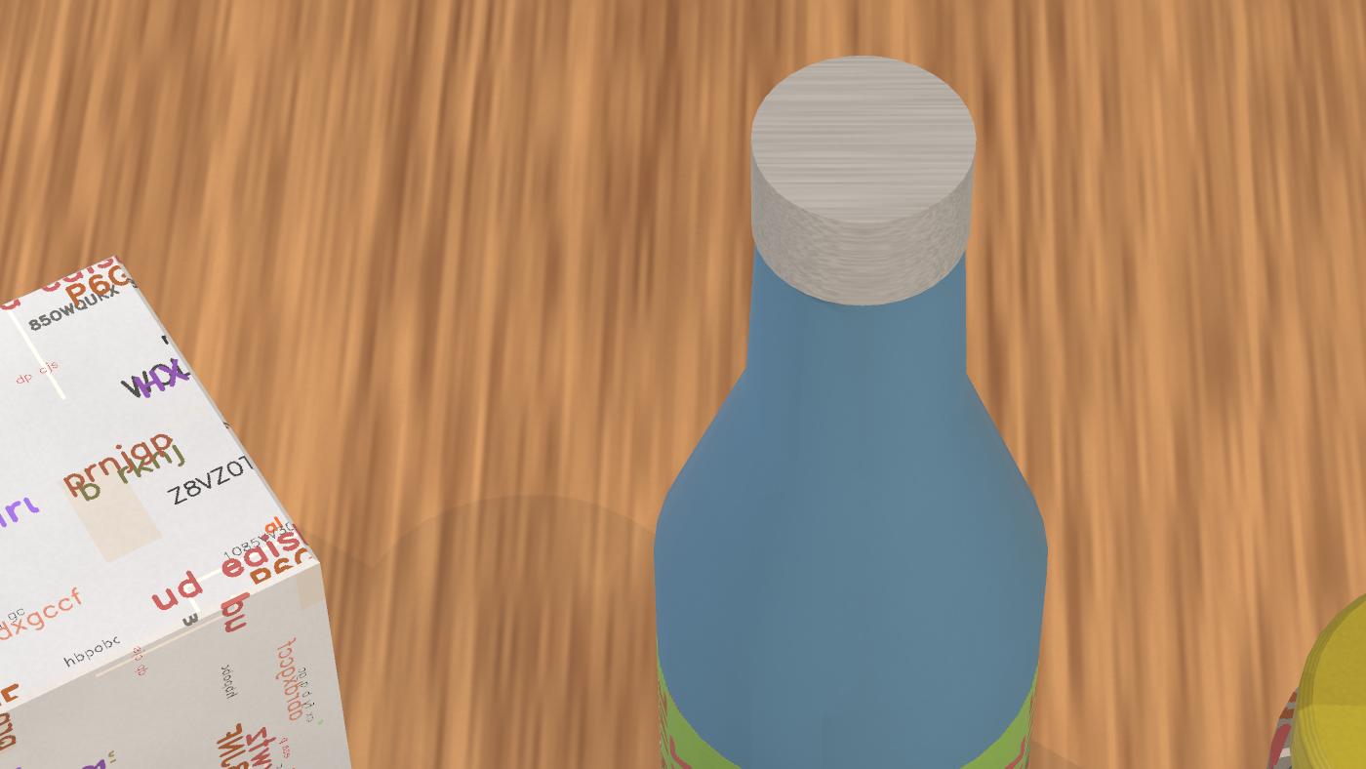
Find out if the bottle at (853,466) is farther than 92 cm from the camera
Answer yes or no.
Answer:
No.
For the log: distance between the bottle at (853,466) and the surface at (1192,640)?
Answer:
Approximately 21.4 cm.
depth from camera for the surface at (858,592)
Answer:
It's 55.4 cm away.
distance camera the surface at (1192,640)
Answer:
74.0 cm from the camera.
How far would I have to move to get from the surface at (794,114) to the surface at (858,592) in a straight line?
Answer:
roughly 7.8 cm
If you measured from the camera, would the surface at (794,114) or the surface at (687,736) be closer?
Answer:
The surface at (794,114) is the nearer one.
